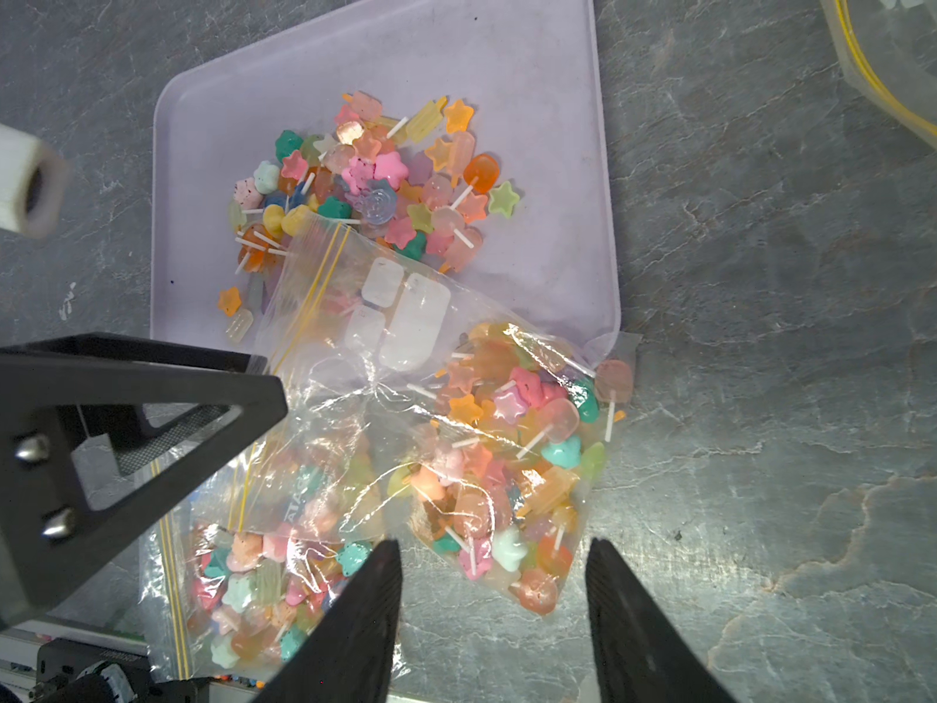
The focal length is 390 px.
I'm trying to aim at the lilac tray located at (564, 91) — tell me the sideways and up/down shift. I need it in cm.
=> 4.8cm right, 11.0cm up
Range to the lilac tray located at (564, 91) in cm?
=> ~26.0cm
